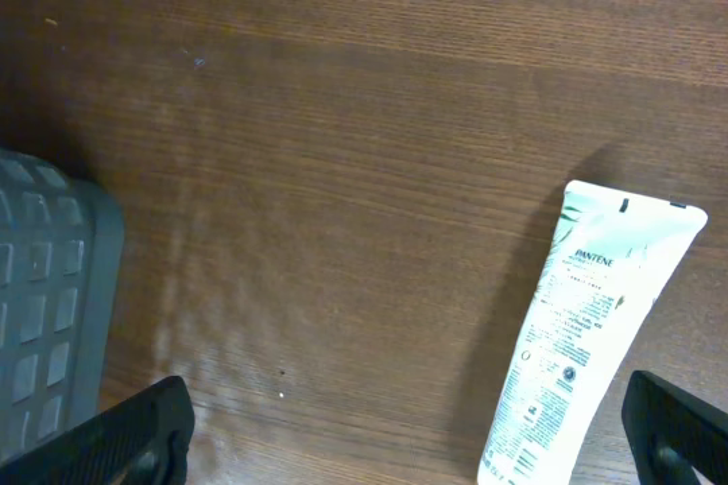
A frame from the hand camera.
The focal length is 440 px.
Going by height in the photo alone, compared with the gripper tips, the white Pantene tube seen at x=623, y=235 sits higher.
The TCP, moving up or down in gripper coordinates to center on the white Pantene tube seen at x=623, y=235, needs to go 2.6 centimetres down.
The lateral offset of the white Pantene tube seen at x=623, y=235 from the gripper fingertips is 11.3 centimetres to the right.
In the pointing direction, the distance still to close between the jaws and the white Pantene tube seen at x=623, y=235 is 13.9 centimetres.
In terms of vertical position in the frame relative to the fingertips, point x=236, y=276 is further up.
